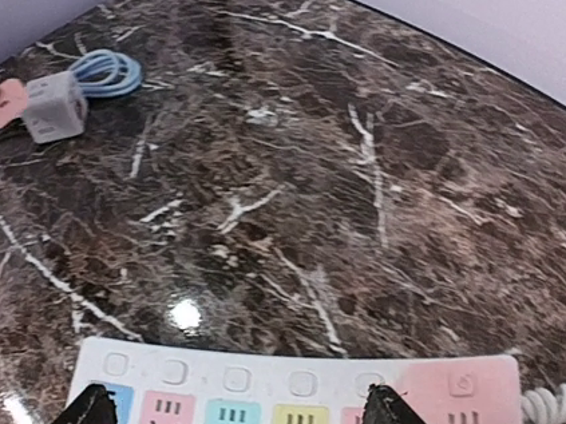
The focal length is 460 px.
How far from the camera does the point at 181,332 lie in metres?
0.331

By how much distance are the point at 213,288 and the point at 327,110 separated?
0.714 ft

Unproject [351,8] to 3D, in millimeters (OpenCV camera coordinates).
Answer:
(96, -269, 569)

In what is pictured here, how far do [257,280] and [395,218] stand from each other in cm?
12.5

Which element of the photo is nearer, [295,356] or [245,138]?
[295,356]

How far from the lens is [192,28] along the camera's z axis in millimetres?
567

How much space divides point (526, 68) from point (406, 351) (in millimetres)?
373

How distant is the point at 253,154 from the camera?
0.428 m

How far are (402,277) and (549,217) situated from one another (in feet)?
0.505

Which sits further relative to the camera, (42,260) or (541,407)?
(42,260)

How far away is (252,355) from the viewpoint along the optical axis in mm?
291

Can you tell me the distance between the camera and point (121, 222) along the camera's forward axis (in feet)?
1.284

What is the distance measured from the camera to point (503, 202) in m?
0.379

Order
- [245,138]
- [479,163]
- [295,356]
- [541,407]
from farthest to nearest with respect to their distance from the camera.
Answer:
[245,138], [479,163], [295,356], [541,407]

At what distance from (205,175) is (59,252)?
151 mm

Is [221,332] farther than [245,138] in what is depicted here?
No

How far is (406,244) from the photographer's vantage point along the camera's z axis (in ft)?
1.193

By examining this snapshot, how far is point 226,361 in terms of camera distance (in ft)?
0.940

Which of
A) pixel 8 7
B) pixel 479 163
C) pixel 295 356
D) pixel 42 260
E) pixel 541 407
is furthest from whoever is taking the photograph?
pixel 8 7

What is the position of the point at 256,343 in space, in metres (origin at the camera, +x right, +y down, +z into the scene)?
(-0.018, 0.095, 0.324)

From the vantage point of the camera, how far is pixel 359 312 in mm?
333

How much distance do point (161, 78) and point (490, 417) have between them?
47.3cm

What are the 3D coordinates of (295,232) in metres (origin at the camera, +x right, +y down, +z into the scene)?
(0.010, 0.016, 0.376)
